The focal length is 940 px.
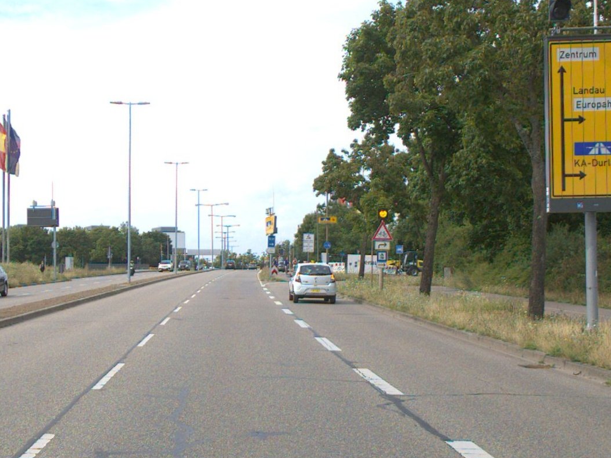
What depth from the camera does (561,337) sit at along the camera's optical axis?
644 inches

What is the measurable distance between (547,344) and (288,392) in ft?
22.3

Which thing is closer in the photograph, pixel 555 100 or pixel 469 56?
pixel 555 100

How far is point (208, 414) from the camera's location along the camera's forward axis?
379 inches

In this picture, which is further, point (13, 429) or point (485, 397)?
point (485, 397)

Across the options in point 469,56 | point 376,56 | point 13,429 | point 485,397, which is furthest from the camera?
point 376,56

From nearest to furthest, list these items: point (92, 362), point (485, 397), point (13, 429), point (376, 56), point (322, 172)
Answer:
point (13, 429), point (485, 397), point (92, 362), point (376, 56), point (322, 172)

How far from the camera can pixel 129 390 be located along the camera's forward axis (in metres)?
11.3

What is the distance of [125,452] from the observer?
768 centimetres

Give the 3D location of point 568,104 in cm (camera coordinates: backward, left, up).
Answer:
(-1811, -491, 221)

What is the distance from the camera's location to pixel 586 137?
17.2 m

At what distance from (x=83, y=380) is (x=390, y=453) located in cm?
562

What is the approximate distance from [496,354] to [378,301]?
16854mm

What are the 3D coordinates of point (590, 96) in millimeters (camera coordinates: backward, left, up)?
(-18088, -5293, 2340)

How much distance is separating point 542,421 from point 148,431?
4.04m

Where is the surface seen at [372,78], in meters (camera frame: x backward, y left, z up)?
(-32.52, -2.28, 4.89)

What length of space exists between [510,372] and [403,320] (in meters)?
12.2

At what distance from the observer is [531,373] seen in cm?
1438

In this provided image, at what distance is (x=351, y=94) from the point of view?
3215 cm

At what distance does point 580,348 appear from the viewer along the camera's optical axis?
15197 millimetres

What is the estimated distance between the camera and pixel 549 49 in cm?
1781

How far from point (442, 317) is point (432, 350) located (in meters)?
6.75

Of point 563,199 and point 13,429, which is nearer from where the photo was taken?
point 13,429
